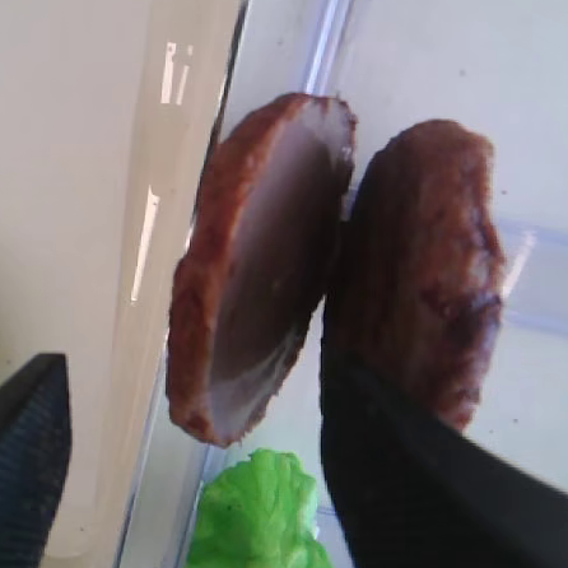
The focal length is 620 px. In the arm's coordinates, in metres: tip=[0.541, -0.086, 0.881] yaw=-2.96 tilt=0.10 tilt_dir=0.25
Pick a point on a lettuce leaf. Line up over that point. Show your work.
Lettuce leaf: at (254, 544)
Going straight down, the gripper lands at: (199, 369)
Offset right in the picture ≈ 0.016 m
Offset up in the picture ≈ -0.113 m
Picture right, in the arm's axes = (cos(yaw), sin(yaw)) = (cos(-2.96), sin(-2.96)) = (-0.984, -0.181)
Picture up, in the arm's axes = (-sin(yaw), cos(yaw)) = (0.181, -0.984)
Move = offset right × picture right + offset up × picture up = 0.016 × (-0.984, -0.181) + (-0.113) × (0.181, -0.984) = (-0.036, 0.108) m
Goal = tip + move = (0.541, -0.086) + (-0.036, 0.108) = (0.505, 0.022) m
Distance to move = √((-0.036)² + 0.108²) = 0.114 m
Lined up already (within 0.02 m)? 0.114 ≥ 0.02, so no
